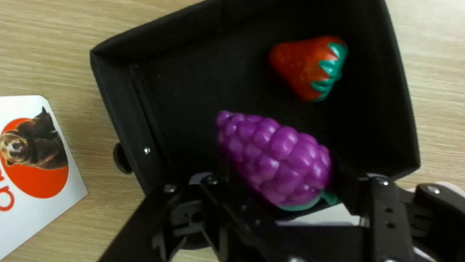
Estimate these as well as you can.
how far apart the purple fruit at (278,157) and the black box at (181,69)
Tell me briefly.
Estimated: 11.2 centimeters.
the purple fruit broader than 2 centimeters
(Y/N)
Y
Along the viewing direction, how far away is the black box? Tell me briefly.
20.9 centimeters, roughly.
length the purple fruit please
Answer in a sentence.
That's around 6.7 centimeters.
